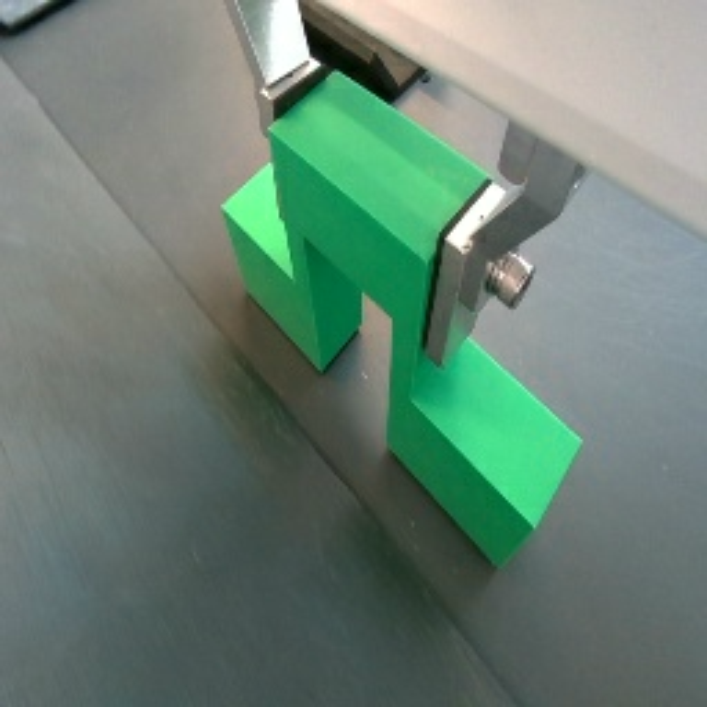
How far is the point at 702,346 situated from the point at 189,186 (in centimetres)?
29.2

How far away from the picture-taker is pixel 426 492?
186 mm

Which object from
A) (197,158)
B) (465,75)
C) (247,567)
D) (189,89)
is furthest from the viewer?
(189,89)

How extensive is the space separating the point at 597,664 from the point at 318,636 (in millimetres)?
106

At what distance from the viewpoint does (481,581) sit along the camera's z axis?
17.4cm

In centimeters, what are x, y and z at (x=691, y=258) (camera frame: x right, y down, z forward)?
(18.9, -3.9, 23.3)

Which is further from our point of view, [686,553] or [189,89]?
[189,89]

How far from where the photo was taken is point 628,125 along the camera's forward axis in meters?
0.060

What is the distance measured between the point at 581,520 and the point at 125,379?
7.60 inches

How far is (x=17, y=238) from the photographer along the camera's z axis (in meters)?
0.181

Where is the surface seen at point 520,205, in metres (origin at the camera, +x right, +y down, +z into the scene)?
(0.039, -0.025, 0.095)

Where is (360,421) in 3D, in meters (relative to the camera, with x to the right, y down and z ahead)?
(0.007, 0.024, 0.203)

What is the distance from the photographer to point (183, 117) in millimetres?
297

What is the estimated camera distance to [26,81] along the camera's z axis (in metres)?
0.320

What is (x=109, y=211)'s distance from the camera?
9.44 inches

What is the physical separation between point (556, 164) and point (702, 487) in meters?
0.166

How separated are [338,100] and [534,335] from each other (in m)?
0.138

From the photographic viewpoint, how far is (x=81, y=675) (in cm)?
14.2

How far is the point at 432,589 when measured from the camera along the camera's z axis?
174mm

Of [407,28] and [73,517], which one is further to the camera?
[73,517]

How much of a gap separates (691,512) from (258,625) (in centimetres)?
18.1

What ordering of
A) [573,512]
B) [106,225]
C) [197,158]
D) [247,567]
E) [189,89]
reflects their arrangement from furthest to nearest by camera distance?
[189,89] → [197,158] → [106,225] → [573,512] → [247,567]

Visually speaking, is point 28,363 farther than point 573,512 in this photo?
No
